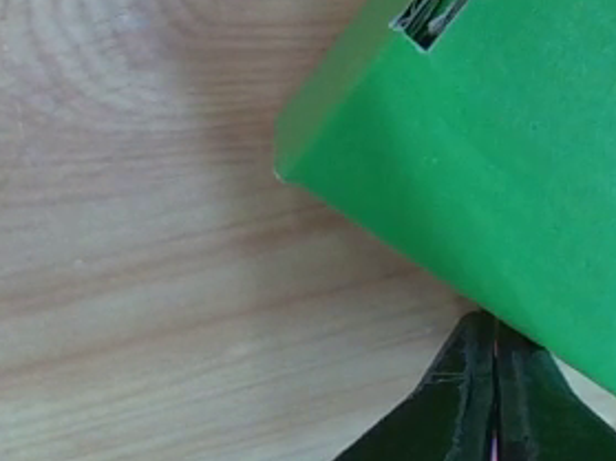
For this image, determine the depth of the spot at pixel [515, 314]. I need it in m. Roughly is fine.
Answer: 0.12 metres.
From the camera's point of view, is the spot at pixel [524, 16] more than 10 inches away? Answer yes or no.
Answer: No.
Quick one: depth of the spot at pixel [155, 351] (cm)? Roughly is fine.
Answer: 15 centimetres.
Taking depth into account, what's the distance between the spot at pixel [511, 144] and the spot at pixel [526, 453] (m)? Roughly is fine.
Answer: 0.04 metres.
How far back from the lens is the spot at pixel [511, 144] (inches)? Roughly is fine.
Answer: 5 inches.
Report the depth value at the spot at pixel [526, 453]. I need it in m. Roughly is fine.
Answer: 0.09 metres.
